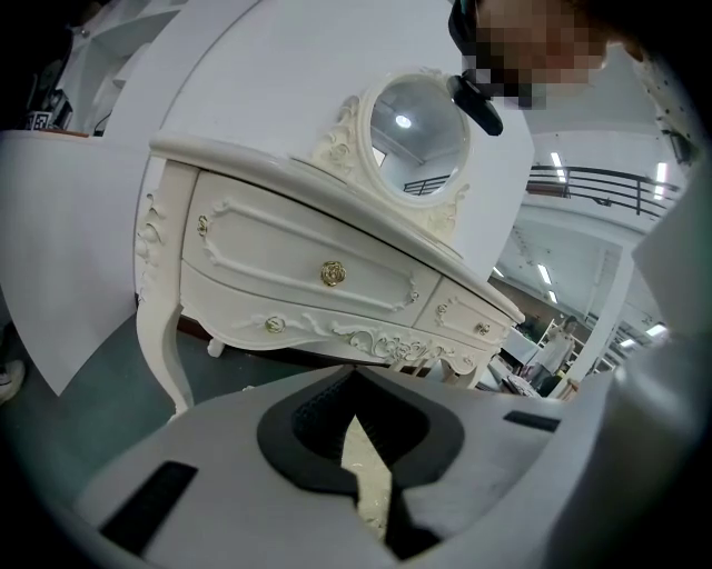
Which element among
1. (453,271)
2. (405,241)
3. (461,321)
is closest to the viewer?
(405,241)

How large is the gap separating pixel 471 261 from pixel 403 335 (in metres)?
0.789

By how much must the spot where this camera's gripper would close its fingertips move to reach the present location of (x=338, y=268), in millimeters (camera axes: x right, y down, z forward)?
(-27, -73, 88)

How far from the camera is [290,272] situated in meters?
0.193

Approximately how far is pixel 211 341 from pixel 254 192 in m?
0.751

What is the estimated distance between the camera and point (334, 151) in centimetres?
46.2

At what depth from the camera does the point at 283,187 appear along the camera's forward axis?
0.483 feet

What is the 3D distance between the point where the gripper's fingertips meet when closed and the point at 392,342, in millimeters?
218

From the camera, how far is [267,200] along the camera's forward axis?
15.2cm

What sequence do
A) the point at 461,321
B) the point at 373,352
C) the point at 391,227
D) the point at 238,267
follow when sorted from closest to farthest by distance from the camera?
the point at 238,267
the point at 391,227
the point at 373,352
the point at 461,321

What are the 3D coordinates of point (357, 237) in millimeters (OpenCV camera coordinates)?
(4, -60, 206)

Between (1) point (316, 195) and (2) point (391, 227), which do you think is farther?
(2) point (391, 227)

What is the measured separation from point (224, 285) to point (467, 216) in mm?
940

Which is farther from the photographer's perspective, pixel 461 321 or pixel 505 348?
pixel 505 348

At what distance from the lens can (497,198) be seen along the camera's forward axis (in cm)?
72.7

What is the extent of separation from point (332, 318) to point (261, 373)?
0.684 meters

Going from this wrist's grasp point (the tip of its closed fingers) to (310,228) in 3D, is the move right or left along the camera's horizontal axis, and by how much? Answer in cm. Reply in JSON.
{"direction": "left", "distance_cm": 5.7}

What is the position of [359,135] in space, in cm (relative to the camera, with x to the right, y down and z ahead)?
(1.7, -50.0, 45.2)

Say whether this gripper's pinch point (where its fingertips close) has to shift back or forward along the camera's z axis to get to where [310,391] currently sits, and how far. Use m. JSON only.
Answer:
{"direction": "back", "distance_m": 0.036}

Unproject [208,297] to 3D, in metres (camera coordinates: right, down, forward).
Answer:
(-0.189, 0.016, 0.178)

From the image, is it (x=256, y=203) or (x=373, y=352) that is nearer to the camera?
(x=256, y=203)

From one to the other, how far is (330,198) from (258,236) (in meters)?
0.087

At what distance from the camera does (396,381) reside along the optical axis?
8.5cm

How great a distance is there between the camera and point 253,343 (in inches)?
8.49

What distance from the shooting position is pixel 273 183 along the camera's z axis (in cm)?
14.3

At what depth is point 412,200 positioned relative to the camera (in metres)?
0.595

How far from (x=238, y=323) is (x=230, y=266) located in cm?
8.2
